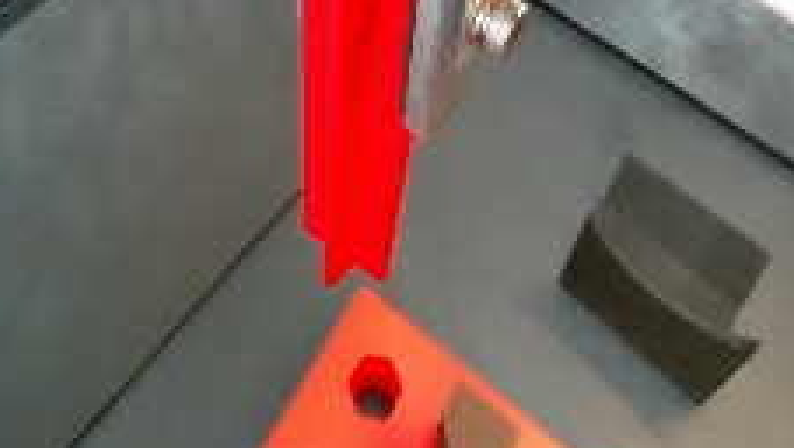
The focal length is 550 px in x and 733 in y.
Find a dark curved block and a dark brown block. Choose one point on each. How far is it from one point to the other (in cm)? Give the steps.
Dark curved block: at (680, 323), depth ≈ 38.3 cm
Dark brown block: at (477, 442), depth ≈ 29.9 cm
Difference in the image plane ≈ 16.7 cm
Depth difference = 38.3 - 29.9 = 8.4 cm
Total distance = √(difference in the image plane² + depth difference²) = √(16.7² + 8.4²) = 18.7 cm
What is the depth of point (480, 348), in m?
0.431
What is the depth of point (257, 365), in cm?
42.7
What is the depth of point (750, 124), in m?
0.516
